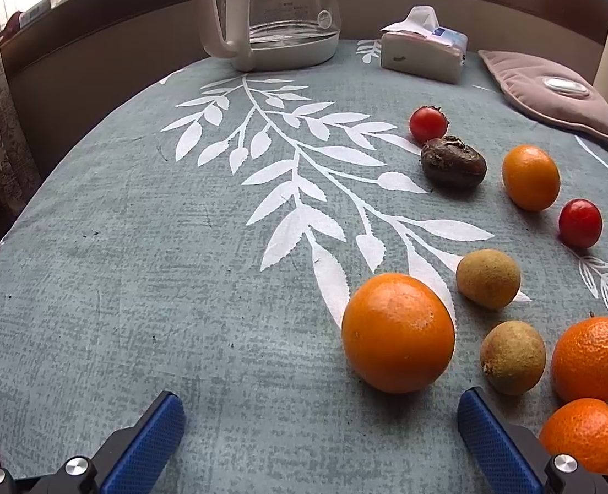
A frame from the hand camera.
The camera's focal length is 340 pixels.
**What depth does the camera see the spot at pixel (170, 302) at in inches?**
5.5 inches.

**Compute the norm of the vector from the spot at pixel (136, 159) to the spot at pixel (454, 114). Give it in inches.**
10.2 inches.

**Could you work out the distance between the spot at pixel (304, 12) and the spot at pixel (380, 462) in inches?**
18.0 inches.

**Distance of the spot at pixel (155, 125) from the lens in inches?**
10.4 inches.

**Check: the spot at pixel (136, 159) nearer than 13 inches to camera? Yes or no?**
Yes.

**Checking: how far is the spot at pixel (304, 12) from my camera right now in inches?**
14.1 inches.

